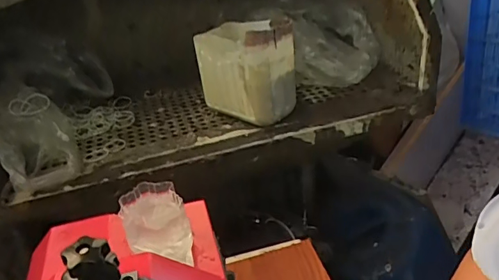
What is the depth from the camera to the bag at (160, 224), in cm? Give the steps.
Edge pixels: (169, 181), (170, 259)
Physical span across the view ≈ 9.3 cm
Span in the image = √((170 - 169)² + (259 - 181)²) = 78 px
Focal length ≈ 470 px
Distance from the camera = focal length · physical span / span in the image = 470 · 9.3 / 78 = 56.0 cm
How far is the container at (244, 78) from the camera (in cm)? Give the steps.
Edge pixels: (260, 20), (260, 126)
Physical span across the view ≈ 22.8 cm
Span in the image = 126 - 20 = 106 px
Distance from the camera = focal length · physical span / span in the image = 470 · 22.8 / 106 = 101.1 cm
